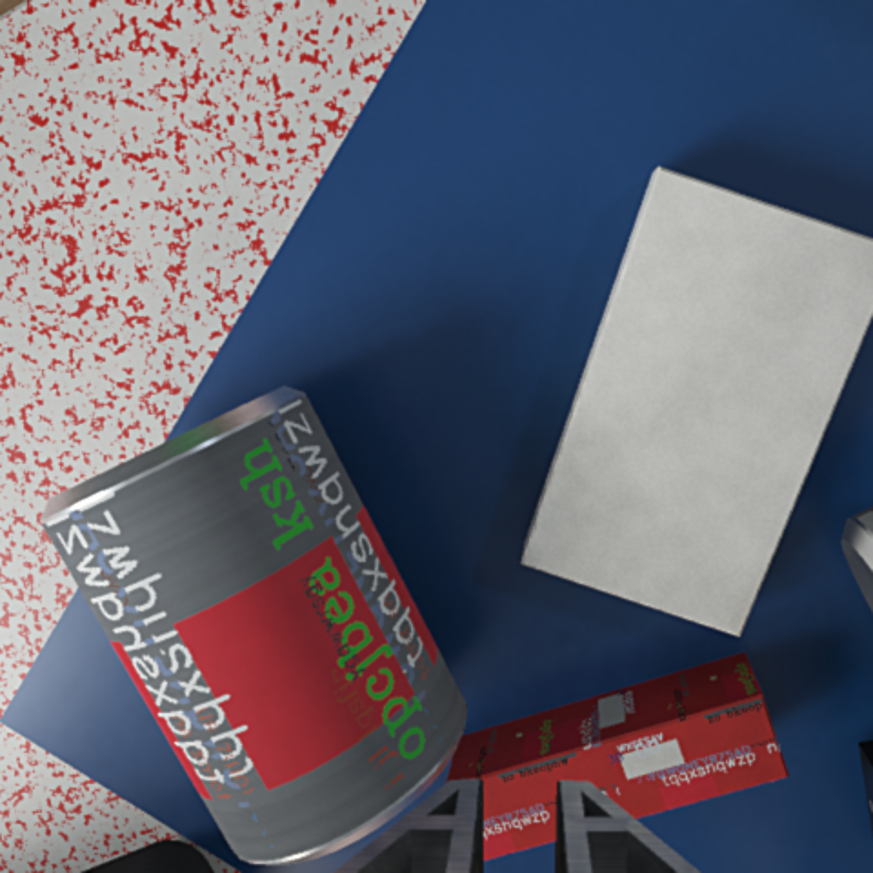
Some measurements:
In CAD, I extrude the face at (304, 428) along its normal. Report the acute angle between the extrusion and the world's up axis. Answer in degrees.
84°.
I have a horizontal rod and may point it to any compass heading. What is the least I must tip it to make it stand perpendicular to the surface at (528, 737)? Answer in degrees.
0°.
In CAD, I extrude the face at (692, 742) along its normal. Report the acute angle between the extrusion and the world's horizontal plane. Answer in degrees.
90°.
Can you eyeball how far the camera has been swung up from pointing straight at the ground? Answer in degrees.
15°.
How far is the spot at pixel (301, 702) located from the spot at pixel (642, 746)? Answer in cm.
10.2 centimeters.
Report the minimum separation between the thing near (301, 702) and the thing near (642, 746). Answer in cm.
1.7 centimeters.
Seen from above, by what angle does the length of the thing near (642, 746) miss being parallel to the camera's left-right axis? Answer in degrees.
21°.
